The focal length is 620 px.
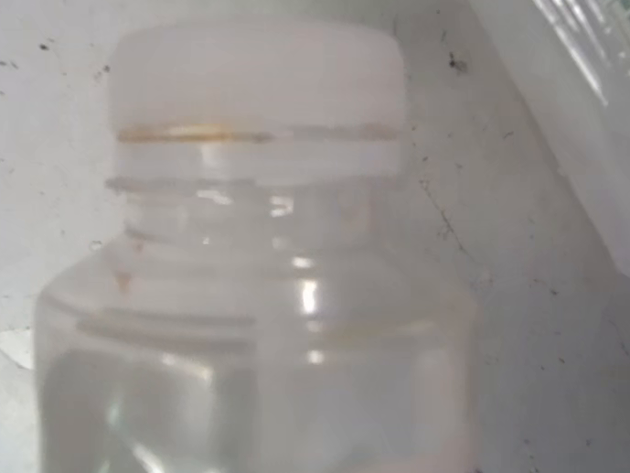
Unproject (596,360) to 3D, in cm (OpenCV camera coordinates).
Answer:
(7.4, 2.9, 18.1)

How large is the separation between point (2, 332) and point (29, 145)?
5.1 cm

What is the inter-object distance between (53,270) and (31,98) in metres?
0.049

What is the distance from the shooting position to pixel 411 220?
0.178m

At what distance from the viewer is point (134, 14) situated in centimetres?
17.5

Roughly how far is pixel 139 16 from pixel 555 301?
5.55 inches

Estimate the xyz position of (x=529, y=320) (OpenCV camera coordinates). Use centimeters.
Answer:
(5.7, 2.0, 18.0)

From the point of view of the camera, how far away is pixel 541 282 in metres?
0.180

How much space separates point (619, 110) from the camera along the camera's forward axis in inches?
4.81

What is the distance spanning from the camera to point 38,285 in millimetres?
176

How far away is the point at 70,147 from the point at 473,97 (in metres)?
0.118

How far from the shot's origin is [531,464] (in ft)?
0.593

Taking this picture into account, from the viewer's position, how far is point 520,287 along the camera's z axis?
180mm

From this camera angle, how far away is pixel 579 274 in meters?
0.180

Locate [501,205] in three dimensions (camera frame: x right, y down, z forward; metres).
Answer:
(0.051, -0.010, 0.179)

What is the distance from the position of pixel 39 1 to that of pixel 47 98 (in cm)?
2.9

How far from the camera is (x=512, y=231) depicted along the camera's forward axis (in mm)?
179
